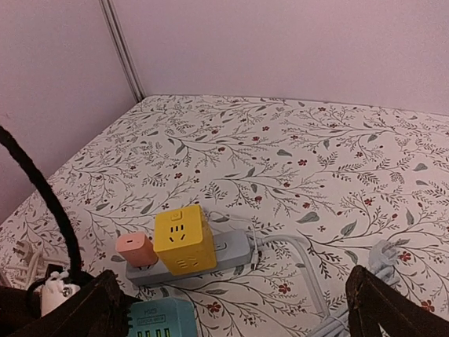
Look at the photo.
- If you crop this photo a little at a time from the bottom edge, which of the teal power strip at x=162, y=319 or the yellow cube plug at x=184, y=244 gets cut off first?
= the teal power strip
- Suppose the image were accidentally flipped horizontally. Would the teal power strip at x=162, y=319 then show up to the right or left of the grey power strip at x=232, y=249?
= right
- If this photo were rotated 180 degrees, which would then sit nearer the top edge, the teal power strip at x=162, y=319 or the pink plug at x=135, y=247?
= the teal power strip
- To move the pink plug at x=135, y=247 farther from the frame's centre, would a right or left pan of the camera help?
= right
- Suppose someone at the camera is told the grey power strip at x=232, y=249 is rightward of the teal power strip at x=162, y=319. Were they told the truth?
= yes
